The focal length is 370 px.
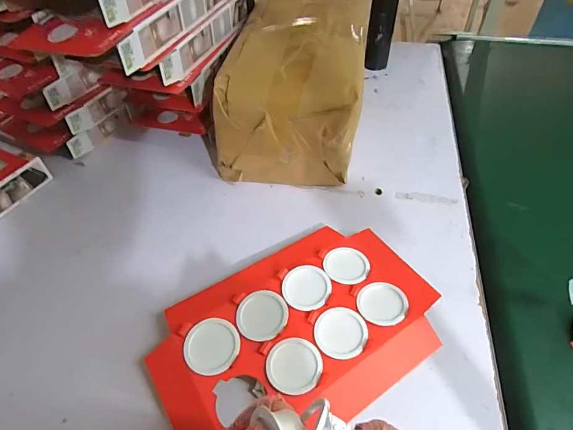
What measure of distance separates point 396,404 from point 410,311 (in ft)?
0.407

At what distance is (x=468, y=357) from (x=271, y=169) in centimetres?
45.2

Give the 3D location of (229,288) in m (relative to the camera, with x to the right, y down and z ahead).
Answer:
(-0.086, 0.111, 0.556)

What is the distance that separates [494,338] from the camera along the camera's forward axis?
0.523 meters

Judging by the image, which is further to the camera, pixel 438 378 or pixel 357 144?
pixel 357 144

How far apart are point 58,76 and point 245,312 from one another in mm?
548

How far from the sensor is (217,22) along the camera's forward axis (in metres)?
0.733

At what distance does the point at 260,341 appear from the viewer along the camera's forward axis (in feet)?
1.625

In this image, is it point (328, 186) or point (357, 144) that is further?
point (357, 144)

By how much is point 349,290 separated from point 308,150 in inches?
10.36

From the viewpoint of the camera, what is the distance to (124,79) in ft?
2.231

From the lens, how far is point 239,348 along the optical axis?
492 millimetres

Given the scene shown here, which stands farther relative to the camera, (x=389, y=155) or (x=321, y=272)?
(x=389, y=155)

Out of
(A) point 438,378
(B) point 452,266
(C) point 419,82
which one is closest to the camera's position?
(A) point 438,378

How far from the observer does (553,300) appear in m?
0.559

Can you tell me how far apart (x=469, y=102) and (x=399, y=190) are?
437mm

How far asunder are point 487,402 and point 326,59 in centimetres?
57.7

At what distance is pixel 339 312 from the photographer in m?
0.518

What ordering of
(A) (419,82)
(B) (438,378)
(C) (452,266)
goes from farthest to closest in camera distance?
1. (A) (419,82)
2. (C) (452,266)
3. (B) (438,378)

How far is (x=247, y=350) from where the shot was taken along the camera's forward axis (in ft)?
1.610

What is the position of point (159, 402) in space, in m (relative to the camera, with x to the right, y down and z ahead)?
(-0.162, 0.240, 0.475)

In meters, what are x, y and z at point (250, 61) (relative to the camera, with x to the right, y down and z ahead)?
(-0.061, -0.265, 0.636)

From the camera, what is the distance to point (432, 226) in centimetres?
66.5
